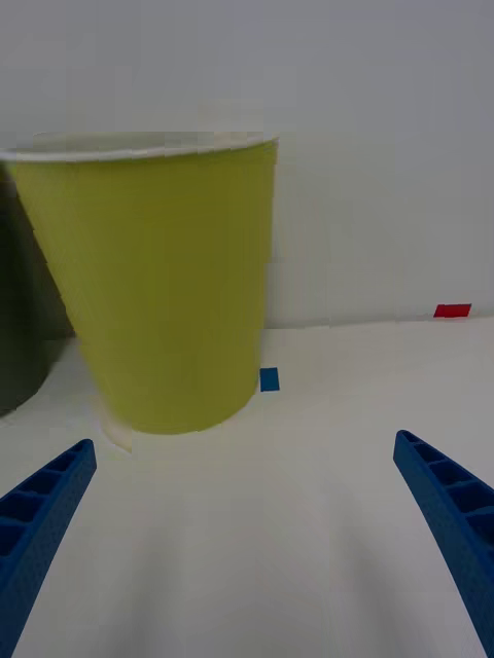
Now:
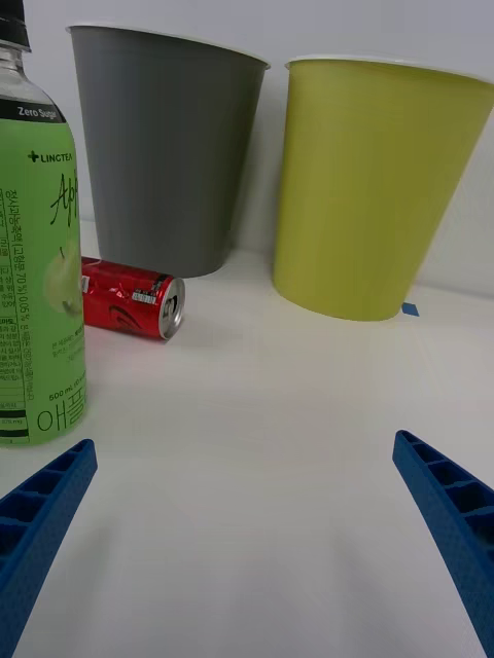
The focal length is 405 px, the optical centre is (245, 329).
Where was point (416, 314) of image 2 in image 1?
[276, 385]
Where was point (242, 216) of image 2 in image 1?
[61, 304]
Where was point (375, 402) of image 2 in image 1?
[193, 612]
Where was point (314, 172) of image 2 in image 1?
[73, 289]
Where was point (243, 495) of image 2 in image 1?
out of view
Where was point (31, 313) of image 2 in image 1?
out of view
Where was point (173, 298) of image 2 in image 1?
out of view
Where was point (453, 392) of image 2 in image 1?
[302, 539]
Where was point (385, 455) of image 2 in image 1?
out of view
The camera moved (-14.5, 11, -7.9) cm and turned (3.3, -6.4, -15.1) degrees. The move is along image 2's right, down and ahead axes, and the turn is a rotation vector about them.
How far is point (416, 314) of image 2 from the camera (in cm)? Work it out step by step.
Match in image 1: (276, 385)
Lens distortion: small
Corrected for the turn = (276, 385) rotated by (-3.3, 6.4, 15.1) degrees = (303, 422)
Disparity in x = 303 - 416 = -113 px
Pixels from centre = 303 - 245 = 58 px
Depth = (focal length × move right - pixels from centre × move ahead) / disparity = (405 × (-14.5) - 58 × (-7.9)) / (-113) = (-5872.5 - (-458.2)) / (-113) = -5414.3 / (-113) = 47.9 cm
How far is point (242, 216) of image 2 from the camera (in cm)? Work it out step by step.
Match in image 1: (61, 304)
Lens distortion: small
Corrected for the turn = (61, 304) rotated by (-3.3, 6.4, 15.1) degrees = (123, 289)
Disparity in x = 123 - 242 = -119 px
Pixels from centre = 123 - 245 = -122 px
Depth = (focal length × move right - pixels from centre × move ahead) / disparity = (405 × (-14.5) - (-122) × (-7.9)) / (-119) = (-5872.5 - 963.8) / (-119) = -6836.3 / (-119) = 57.4 cm
